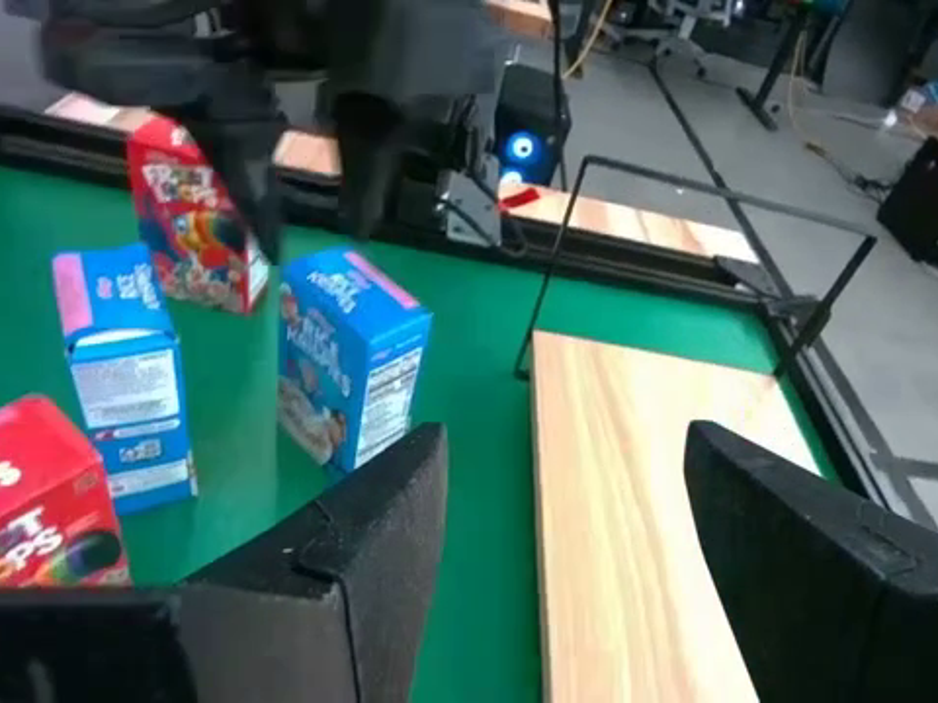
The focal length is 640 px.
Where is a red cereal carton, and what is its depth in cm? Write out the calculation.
Location: (210, 264)
Opposite edges: (136, 132), (234, 310)
Span in pixels = sqrt((234 - 136)**2 + (310 - 132)**2) = 203 px
Actual span ~ 13.0 cm
Distance from the camera = focal length * actual span / span in pixels = 640 * 13.0 / 203 = 41.0 cm
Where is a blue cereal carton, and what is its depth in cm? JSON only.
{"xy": [354, 321], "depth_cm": 30.5}
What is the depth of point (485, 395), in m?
0.465
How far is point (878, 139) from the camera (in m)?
4.304
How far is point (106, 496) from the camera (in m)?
0.233
